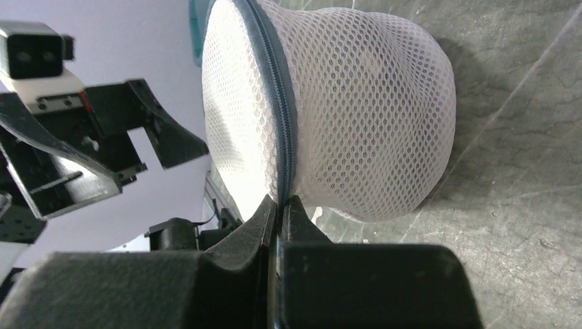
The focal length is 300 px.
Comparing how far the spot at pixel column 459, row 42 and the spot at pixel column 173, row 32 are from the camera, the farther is the spot at pixel column 173, row 32.
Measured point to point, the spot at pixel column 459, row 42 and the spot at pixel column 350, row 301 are 0.22m apart.
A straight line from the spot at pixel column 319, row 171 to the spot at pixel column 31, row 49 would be 0.28m long.
